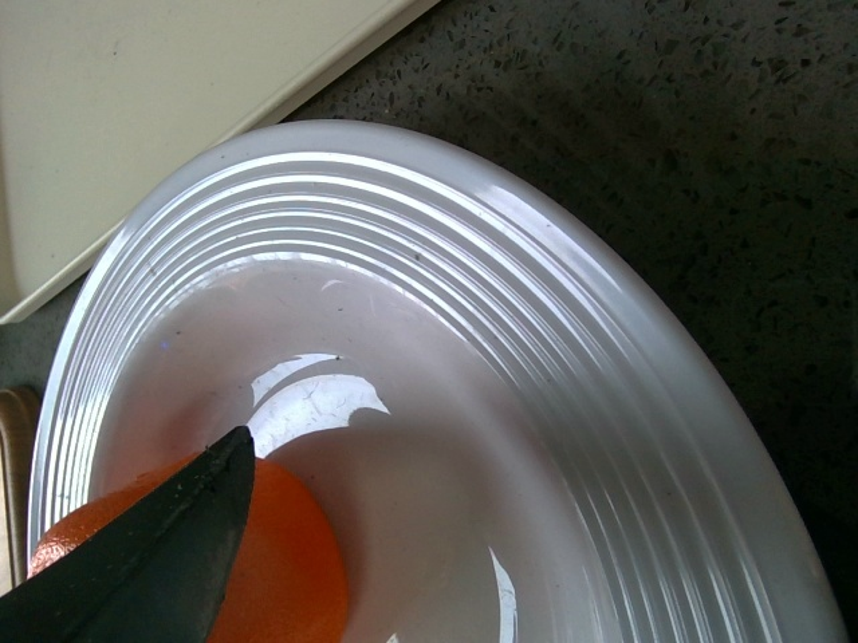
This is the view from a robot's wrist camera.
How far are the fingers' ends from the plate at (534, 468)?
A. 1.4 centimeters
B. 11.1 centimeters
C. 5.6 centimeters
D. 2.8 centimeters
A
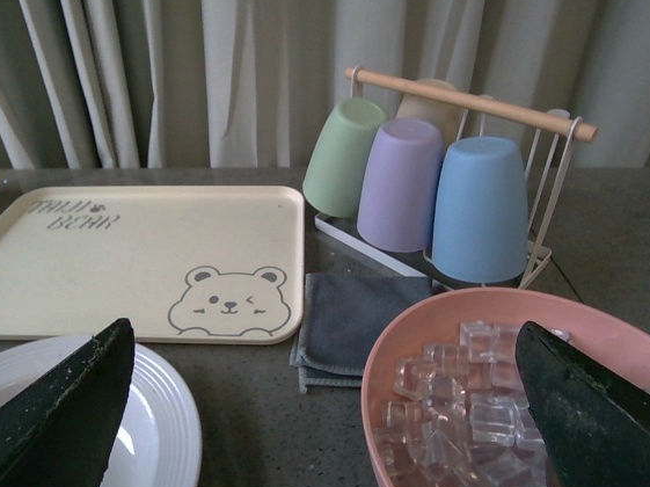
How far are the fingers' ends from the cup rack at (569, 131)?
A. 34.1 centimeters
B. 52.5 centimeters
A
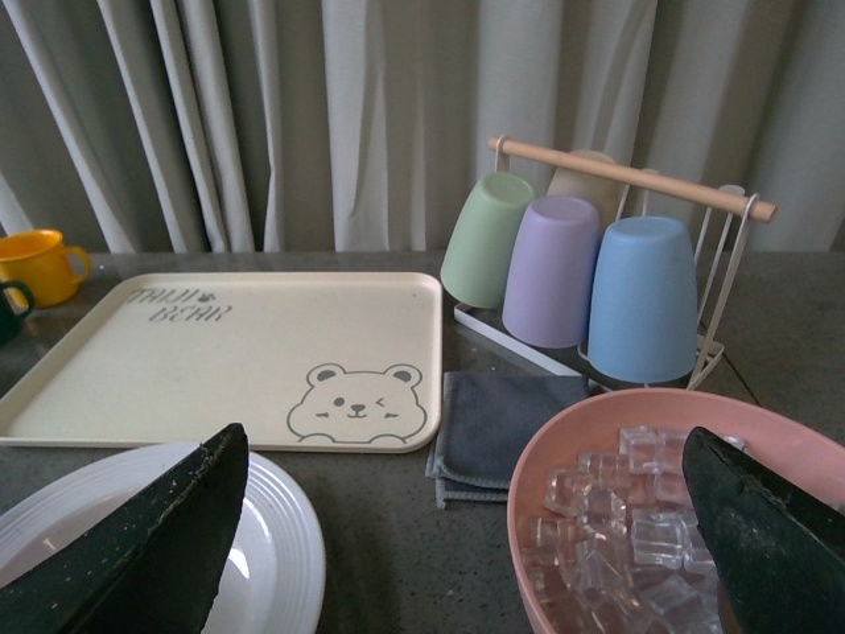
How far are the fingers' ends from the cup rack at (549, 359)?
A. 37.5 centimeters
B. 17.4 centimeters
A
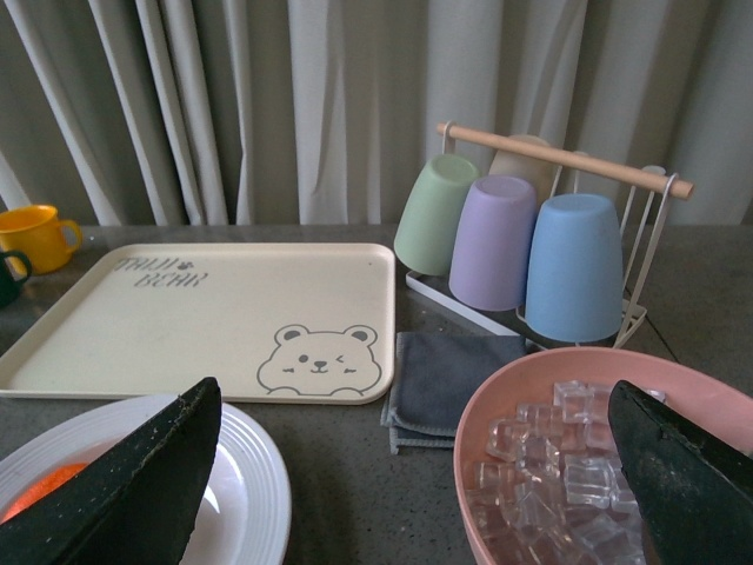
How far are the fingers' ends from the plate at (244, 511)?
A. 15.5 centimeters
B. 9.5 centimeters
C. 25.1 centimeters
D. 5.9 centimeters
C
